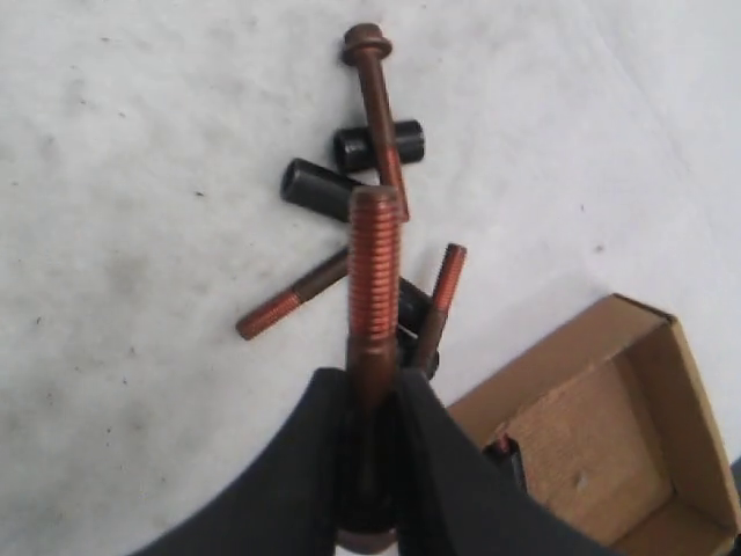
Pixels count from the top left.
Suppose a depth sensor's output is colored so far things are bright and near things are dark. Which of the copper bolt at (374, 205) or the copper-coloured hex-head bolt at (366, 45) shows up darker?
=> the copper bolt
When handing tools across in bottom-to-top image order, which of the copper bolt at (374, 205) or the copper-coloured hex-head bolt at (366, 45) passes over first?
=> the copper bolt
